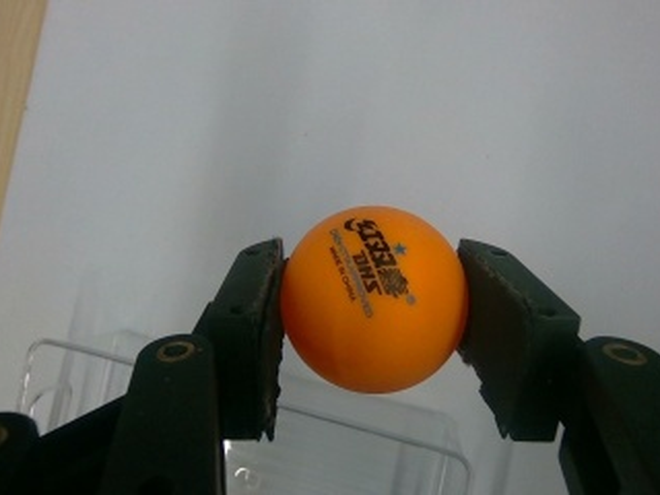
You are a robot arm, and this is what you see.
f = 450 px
How far off is the orange ball at (374, 302) from whoever took this picture?
A: 0.068 m
B: 0.545 m
C: 0.273 m
D: 0.137 m

A

Find the distance between the spot at pixel (232, 56) and the camera.
A: 0.342 m
B: 0.183 m

A

Is the spot at pixel (262, 89) set back farther from the camera than the spot at pixel (302, 291)?
A: No
B: Yes

B

For the spot at pixel (273, 126) and the spot at pixel (592, 364), whose distance to the camera is larger?
A: the spot at pixel (592, 364)
B: the spot at pixel (273, 126)

B

At what distance from the camera does the spot at pixel (413, 448) appear?
A: 0.437 m
B: 0.136 m
C: 0.200 m
D: 0.296 m

D

How far back from the lens is the spot at pixel (652, 221)?
A: 0.140 m
B: 0.546 m
C: 0.276 m

C

Report the point-to-point distance between the orange ball at (374, 302) and the spot at pixel (232, 56).
A: 0.324 m
B: 0.158 m
C: 0.666 m

A

